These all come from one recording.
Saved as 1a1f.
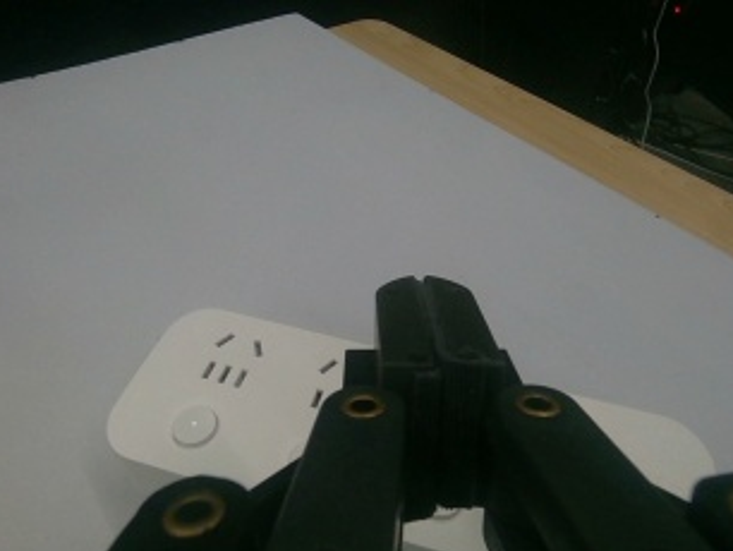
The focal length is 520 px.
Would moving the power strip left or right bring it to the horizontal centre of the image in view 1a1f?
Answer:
right
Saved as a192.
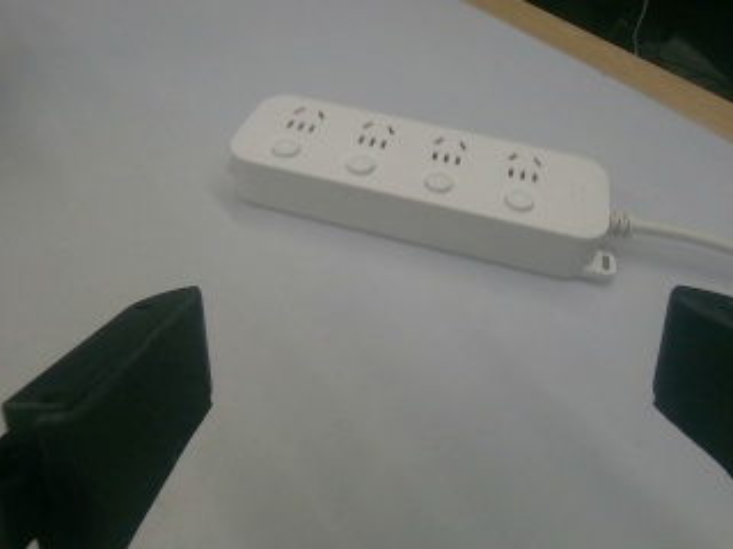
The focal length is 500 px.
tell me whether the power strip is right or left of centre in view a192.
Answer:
right
